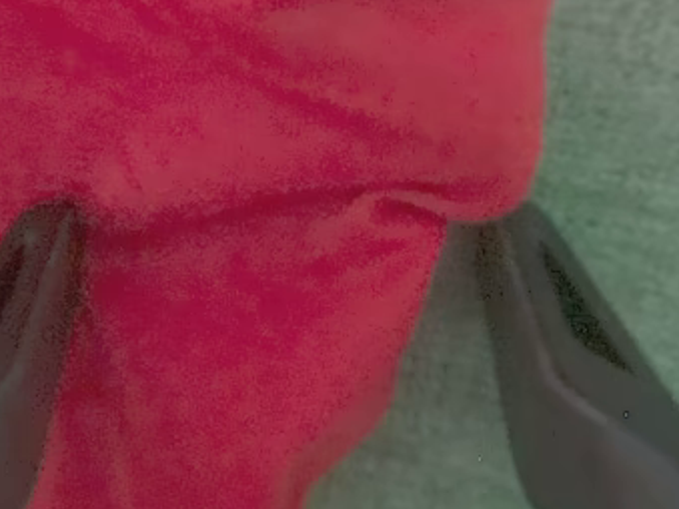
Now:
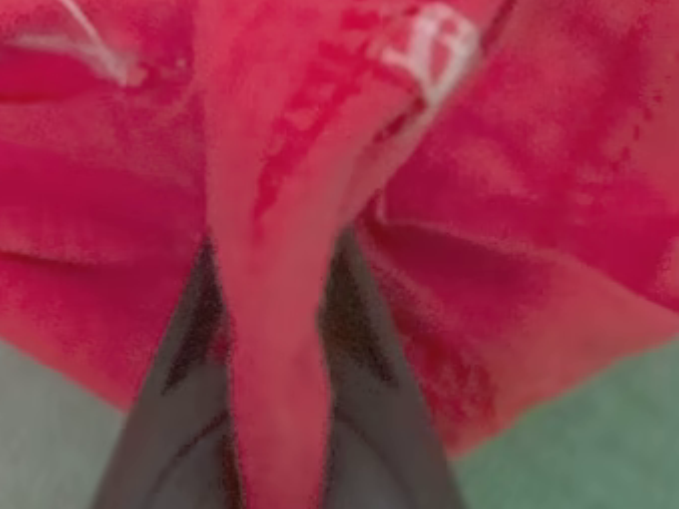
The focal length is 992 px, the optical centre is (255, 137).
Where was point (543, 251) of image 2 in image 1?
moved
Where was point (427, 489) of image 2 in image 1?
on the gripper
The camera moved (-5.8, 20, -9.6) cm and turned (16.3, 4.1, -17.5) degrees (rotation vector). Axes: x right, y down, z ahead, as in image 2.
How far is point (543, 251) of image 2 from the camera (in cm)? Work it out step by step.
Match in image 1: it moved, so can't triangulate
Estimated depth ≈ 11.2 cm
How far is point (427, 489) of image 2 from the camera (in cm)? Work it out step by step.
Match in image 1: it moves with the camera, so can't triangulate
Estimated depth ≈ 6.8 cm
